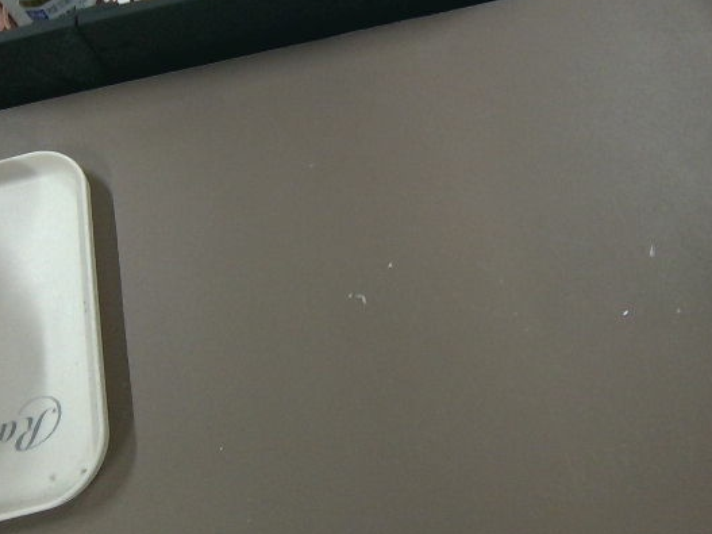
1. Let me know the depth of the spot at pixel (200, 502).
33.2 cm
2. Tell me: the spot at pixel (293, 483) or the spot at pixel (239, 206), which is nearer the camera?
the spot at pixel (293, 483)
3. Say which is nearer to the lens: the spot at pixel (347, 269) or the spot at pixel (474, 14).
the spot at pixel (347, 269)
4. Let me check the distance from the spot at pixel (474, 14) to the spot at pixel (547, 218).
16.0 cm
5. How far off is the spot at pixel (412, 404) from whoever took this picture?
33.5 cm
